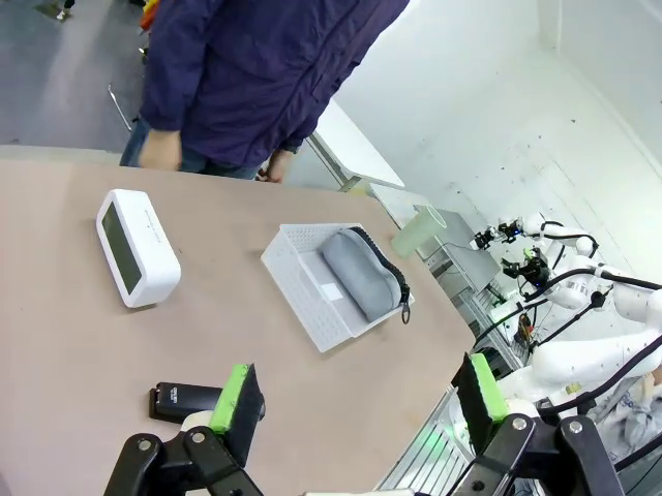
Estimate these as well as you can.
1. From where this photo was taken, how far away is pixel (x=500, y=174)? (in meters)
3.021
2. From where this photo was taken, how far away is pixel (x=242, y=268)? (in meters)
0.576
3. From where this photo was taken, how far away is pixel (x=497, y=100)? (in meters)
2.938
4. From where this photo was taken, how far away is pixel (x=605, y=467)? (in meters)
0.061
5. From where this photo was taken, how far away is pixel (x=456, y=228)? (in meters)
2.538
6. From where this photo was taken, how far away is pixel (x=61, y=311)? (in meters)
0.319
